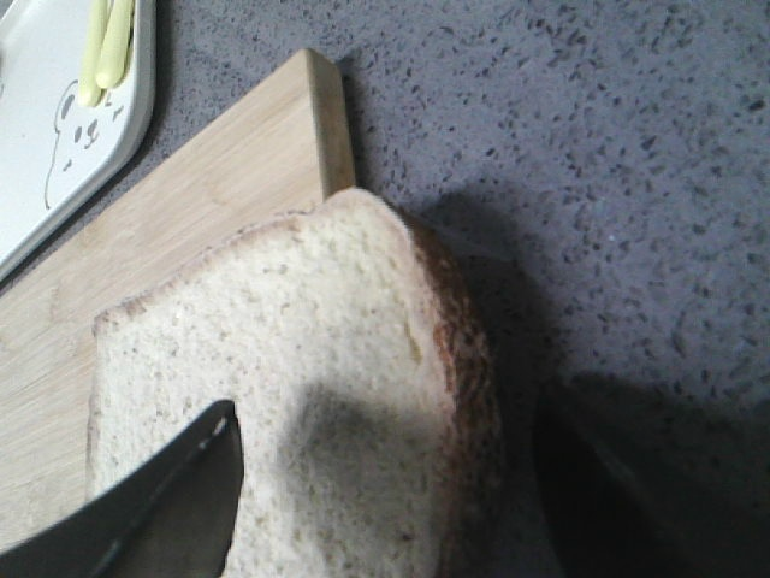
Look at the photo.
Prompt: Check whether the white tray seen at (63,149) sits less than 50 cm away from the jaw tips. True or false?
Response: true

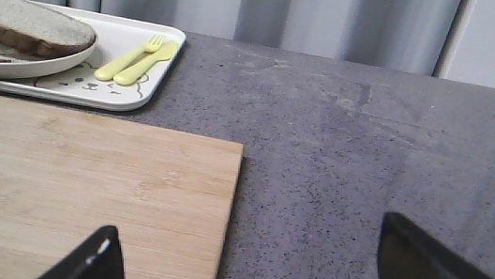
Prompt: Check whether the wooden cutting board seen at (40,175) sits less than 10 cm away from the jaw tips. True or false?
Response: false

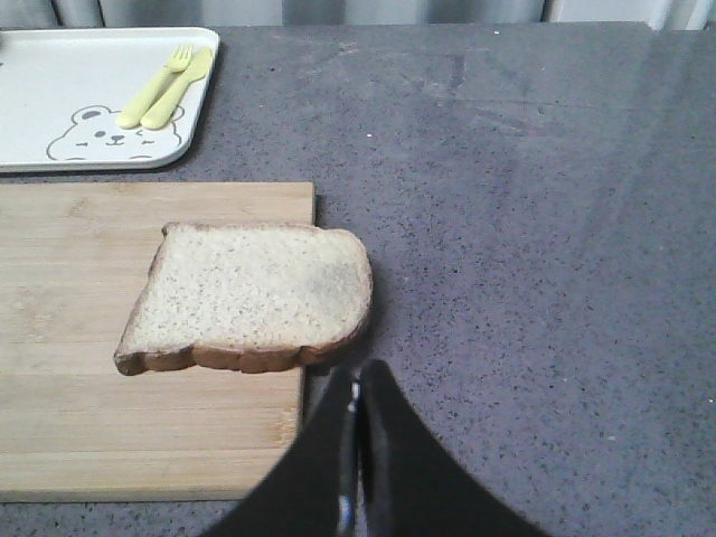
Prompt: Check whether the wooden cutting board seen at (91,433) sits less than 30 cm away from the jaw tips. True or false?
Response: true

